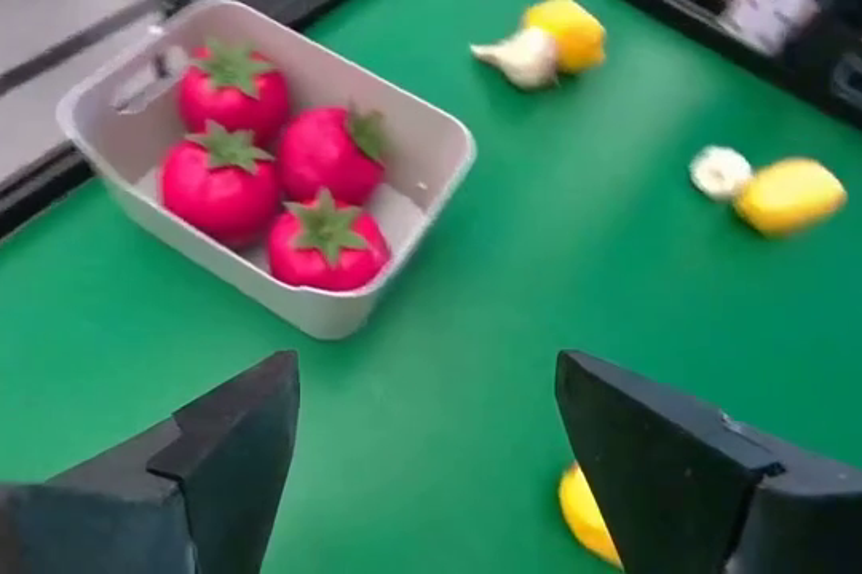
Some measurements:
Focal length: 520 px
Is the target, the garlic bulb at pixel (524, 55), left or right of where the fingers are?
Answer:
right
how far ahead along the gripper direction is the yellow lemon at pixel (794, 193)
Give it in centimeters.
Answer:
approximately 27.9 cm
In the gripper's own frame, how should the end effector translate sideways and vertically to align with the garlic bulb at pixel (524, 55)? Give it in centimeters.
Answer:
right by 10.4 cm, up by 9.4 cm
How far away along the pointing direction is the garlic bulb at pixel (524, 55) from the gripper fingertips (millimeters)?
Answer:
approximately 359 mm
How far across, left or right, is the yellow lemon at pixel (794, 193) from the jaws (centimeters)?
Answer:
right by 29.0 cm
